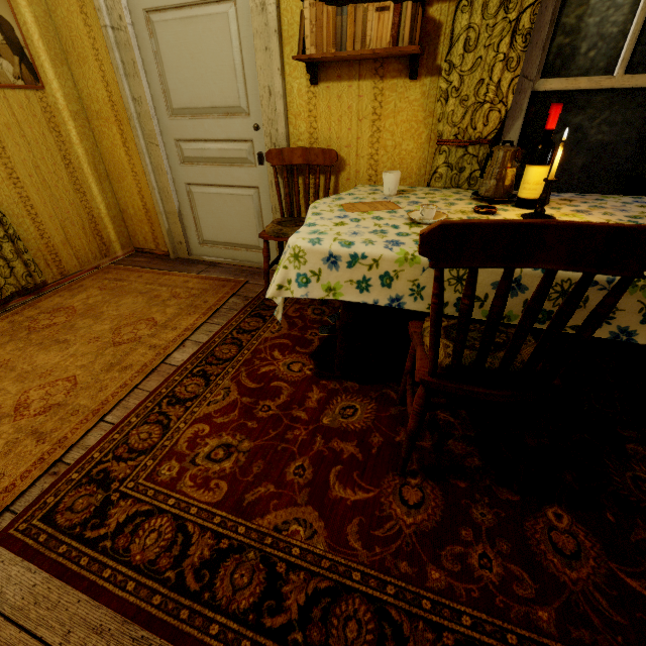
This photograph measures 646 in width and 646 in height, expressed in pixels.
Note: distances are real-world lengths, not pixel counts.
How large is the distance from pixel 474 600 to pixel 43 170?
4072mm

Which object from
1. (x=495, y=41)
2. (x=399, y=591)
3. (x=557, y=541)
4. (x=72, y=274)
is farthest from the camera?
(x=72, y=274)

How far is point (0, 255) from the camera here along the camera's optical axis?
2.55 m

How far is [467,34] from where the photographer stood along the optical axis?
1.79m

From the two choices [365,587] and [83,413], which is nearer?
[365,587]

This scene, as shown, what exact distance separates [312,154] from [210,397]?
6.14 ft

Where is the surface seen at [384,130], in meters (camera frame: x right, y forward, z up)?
(0.44, 2.31, 1.38)

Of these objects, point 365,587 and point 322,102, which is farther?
point 322,102

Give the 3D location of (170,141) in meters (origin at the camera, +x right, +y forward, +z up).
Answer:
(-1.41, 2.97, 1.67)

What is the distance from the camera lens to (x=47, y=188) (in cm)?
286

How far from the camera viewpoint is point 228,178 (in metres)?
2.97

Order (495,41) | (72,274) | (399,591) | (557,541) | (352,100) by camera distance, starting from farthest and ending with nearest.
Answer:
(72,274) > (352,100) > (495,41) > (557,541) > (399,591)

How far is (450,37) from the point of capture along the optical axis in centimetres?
185

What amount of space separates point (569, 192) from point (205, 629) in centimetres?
299

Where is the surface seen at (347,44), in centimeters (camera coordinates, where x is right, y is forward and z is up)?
(15, 193, 166)

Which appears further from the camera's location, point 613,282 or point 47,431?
point 47,431

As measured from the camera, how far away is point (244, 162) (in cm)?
285

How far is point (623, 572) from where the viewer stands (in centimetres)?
110

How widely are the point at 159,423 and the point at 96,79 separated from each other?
312 centimetres

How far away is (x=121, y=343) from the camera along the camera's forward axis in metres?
2.25

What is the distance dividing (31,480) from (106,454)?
0.94 ft

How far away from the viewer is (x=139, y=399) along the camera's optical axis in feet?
6.01

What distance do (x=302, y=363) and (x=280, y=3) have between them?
237 cm
